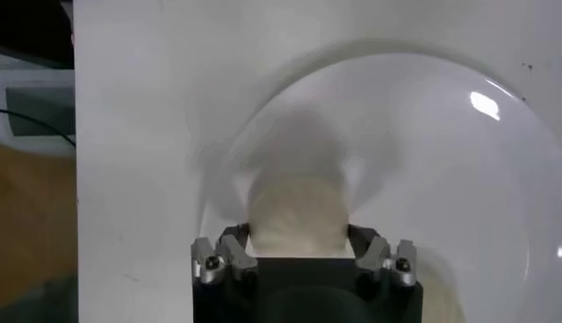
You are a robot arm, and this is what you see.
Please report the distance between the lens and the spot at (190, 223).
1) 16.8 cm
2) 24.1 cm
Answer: 2
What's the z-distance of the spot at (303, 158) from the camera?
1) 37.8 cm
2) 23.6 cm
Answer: 2
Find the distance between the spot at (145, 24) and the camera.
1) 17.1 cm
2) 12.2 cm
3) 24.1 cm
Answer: 3
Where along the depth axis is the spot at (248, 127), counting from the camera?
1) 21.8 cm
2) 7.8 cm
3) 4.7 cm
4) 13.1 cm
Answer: 1
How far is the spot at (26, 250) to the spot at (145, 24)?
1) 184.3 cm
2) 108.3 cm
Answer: 2
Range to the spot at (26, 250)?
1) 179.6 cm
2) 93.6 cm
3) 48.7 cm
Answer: 2
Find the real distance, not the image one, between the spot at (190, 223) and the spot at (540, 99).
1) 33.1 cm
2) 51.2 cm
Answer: 1
